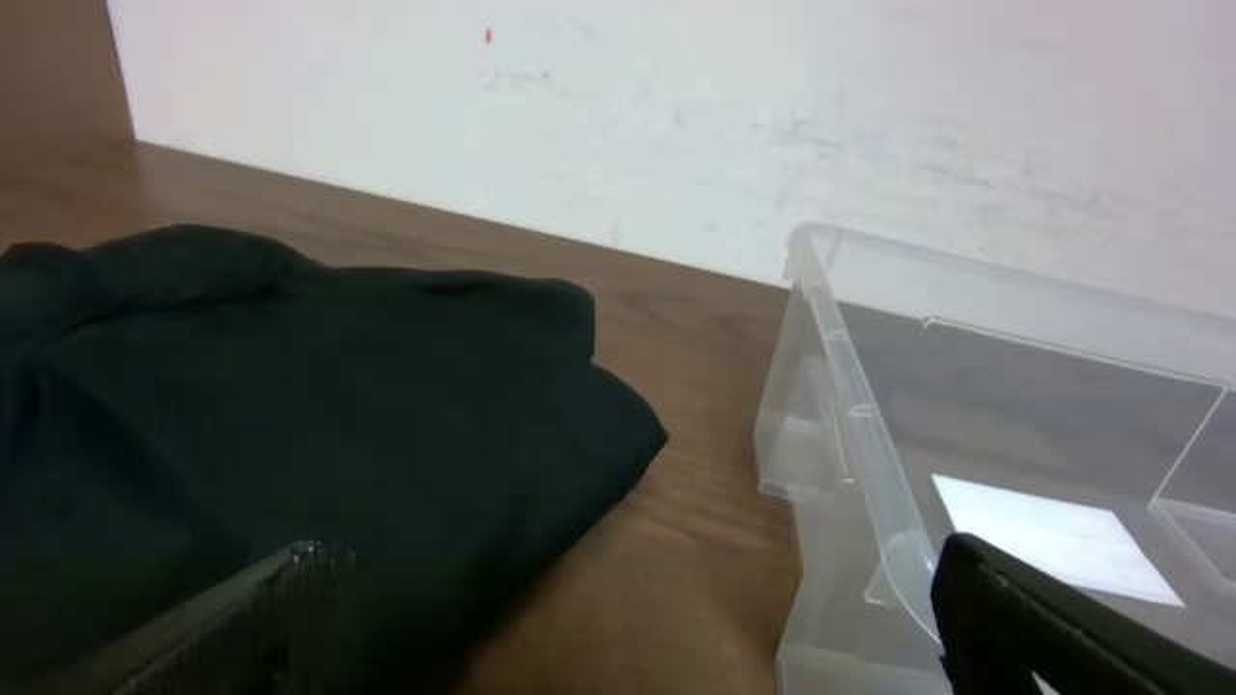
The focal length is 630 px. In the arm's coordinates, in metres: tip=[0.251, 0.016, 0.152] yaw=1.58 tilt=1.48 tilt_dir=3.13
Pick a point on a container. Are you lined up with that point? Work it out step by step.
Container: at (997, 406)
Spot straight below the gripper: below the picture
Gap right in the picture ≈ 0.274 m
Gap up in the picture ≈ 0.261 m
Picture right, in the arm's axes = (cos(yaw), sin(yaw)) = (cos(1.58), sin(1.58)) = (-0.009, 1.000)
Picture up, in the arm's axes = (-sin(yaw), cos(yaw)) = (-1.000, -0.009)
Move = gap right · picture right + gap up · picture up = 0.274 · (-0.009, 1.000) + 0.261 · (-1.000, -0.009) = (-0.263, 0.272) m
New position = tip + move = (0.251, 0.016) + (-0.263, 0.272) = (-0.012, 0.288) m
Length of the move = √((-0.263)² + 0.272²) = 0.378 m
Lined up (within 0.02 m)? 0.378 ≥ 0.02, so no
